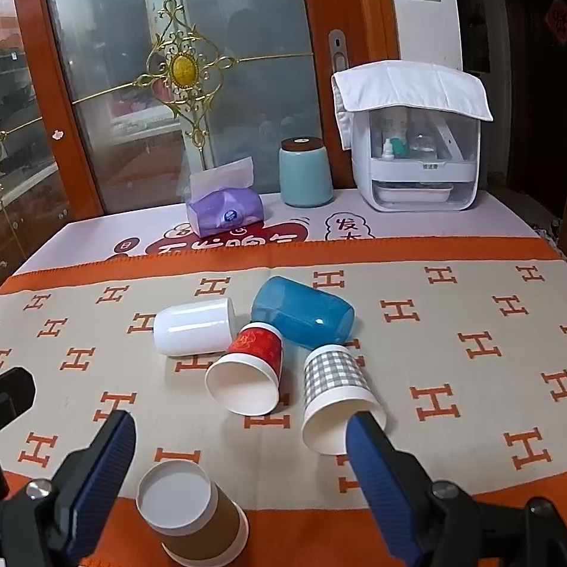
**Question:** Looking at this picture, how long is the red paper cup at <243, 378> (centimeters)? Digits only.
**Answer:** 9.1

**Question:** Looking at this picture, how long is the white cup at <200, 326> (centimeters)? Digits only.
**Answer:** 9.8

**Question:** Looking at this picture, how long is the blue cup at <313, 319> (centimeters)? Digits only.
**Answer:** 11.2

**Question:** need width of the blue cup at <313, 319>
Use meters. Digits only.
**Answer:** 0.064

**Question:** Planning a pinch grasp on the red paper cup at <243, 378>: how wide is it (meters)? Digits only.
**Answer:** 0.064

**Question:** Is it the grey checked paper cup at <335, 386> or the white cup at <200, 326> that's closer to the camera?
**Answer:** grey checked paper cup

